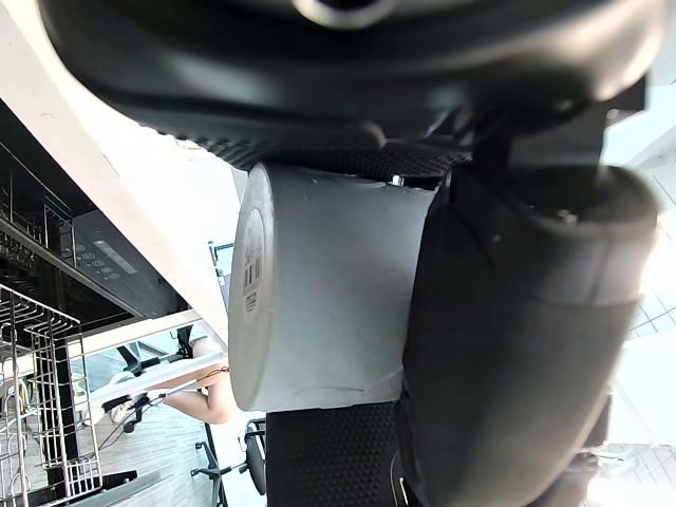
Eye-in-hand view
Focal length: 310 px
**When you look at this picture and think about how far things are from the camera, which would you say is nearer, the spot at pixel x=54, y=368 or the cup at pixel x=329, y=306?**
The cup at pixel x=329, y=306

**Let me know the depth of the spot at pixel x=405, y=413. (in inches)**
2.7 inches

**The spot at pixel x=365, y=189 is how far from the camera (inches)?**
2.9 inches

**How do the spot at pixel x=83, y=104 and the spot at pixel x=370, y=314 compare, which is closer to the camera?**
The spot at pixel x=370, y=314

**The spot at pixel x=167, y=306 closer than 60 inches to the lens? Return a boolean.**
True

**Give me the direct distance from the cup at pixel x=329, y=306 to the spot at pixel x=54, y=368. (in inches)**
31.7 inches

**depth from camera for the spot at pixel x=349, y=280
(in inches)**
2.7 inches

